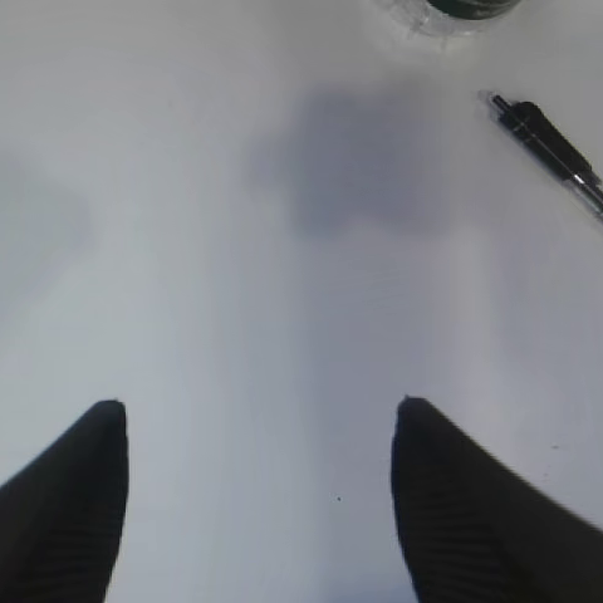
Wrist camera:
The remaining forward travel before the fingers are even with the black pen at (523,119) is 194 millimetres.
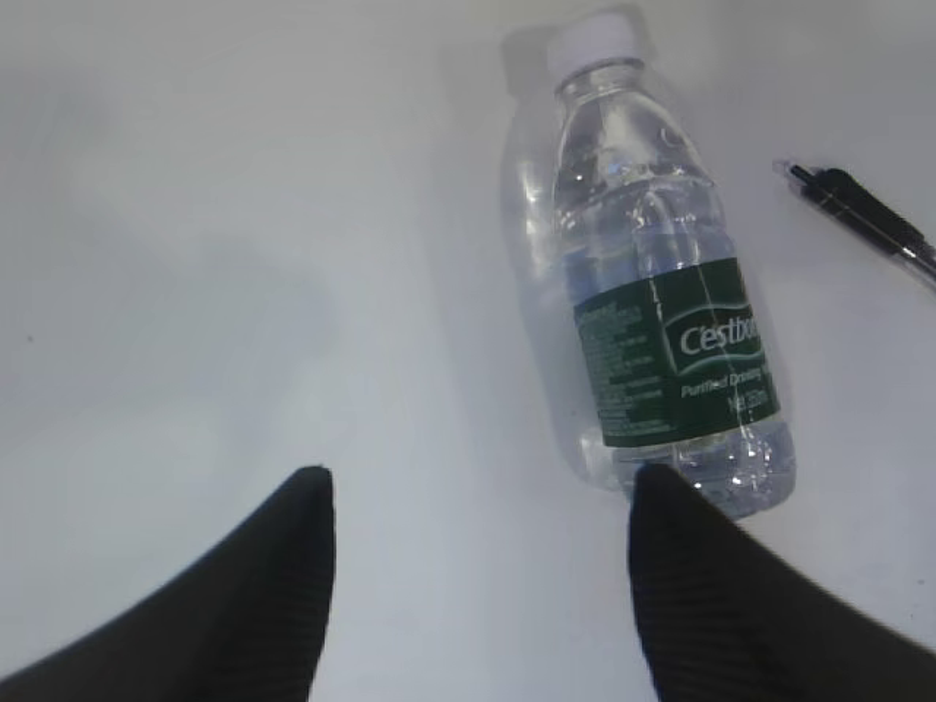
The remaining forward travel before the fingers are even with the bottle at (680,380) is 108 millimetres.
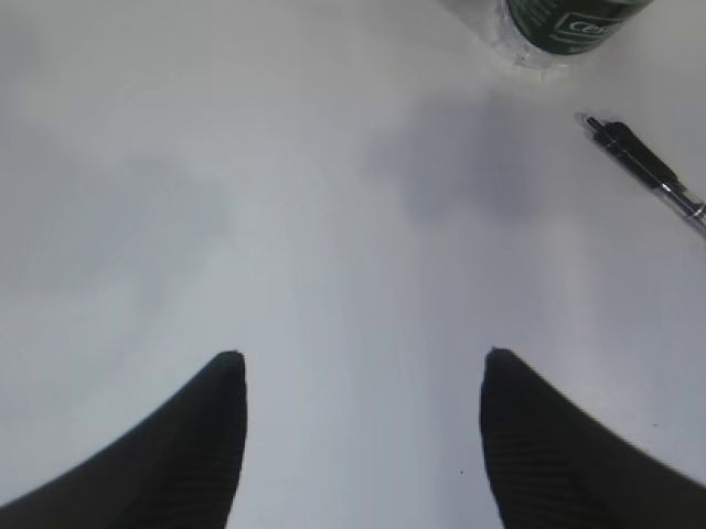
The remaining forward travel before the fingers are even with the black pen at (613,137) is 193 millimetres.
